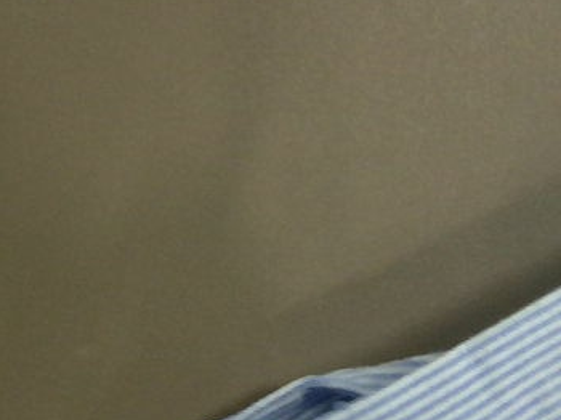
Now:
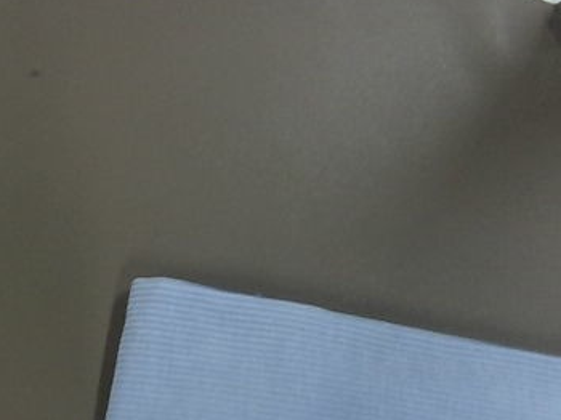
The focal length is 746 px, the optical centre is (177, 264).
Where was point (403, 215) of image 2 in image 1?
out of view
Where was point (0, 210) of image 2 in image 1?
out of view
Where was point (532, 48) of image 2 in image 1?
out of view
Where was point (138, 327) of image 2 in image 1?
out of view
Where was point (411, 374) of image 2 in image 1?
out of view
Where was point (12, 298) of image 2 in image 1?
out of view
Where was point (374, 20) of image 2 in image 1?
out of view
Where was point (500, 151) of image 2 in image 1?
out of view
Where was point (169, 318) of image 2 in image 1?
out of view
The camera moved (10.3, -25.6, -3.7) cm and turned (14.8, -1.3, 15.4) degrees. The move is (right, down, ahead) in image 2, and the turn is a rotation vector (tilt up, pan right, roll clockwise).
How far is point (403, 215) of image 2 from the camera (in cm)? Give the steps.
Same point in image 1: out of view, so can't triangulate
Estimated depth ≈ 32.7 cm
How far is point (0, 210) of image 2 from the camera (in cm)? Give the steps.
Same point in image 1: out of view, so can't triangulate
Estimated depth ≈ 28.8 cm
